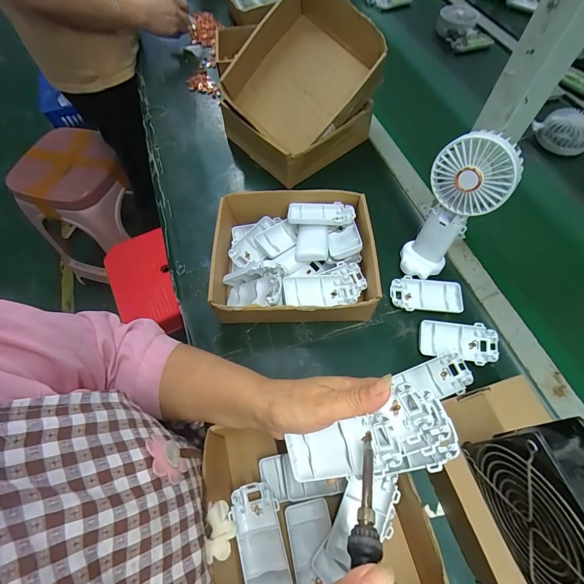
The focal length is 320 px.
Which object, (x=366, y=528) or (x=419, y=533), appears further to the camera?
(x=419, y=533)

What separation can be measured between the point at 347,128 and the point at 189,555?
1.903 ft

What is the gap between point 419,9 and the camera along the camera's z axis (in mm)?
1140

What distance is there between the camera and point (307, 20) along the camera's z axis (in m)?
0.559

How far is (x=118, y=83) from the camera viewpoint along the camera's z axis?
746 mm

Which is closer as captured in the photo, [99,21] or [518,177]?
[518,177]

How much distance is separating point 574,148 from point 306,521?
2.447 ft

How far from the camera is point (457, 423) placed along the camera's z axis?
1.092 ft

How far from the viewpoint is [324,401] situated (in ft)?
0.853

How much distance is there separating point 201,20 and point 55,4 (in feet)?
1.072

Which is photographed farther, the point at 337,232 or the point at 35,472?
the point at 337,232

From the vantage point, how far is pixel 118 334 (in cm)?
34.5

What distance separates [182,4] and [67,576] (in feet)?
3.138

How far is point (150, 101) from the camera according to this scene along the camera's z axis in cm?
70.9

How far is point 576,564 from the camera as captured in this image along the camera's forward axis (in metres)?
0.212

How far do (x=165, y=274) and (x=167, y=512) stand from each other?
69.0 cm

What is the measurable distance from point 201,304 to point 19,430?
0.293 m

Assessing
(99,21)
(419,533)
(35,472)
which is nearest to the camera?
(35,472)

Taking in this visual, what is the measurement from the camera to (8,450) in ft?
0.560

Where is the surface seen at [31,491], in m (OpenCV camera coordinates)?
(-0.137, 0.104, 0.168)

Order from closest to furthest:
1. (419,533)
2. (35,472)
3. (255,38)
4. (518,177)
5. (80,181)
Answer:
(35,472) < (419,533) < (518,177) < (255,38) < (80,181)

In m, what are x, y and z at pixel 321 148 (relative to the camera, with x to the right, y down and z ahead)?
(0.049, -0.234, 0.521)

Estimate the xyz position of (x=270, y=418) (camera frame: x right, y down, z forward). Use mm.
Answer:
(-18, 107, 270)
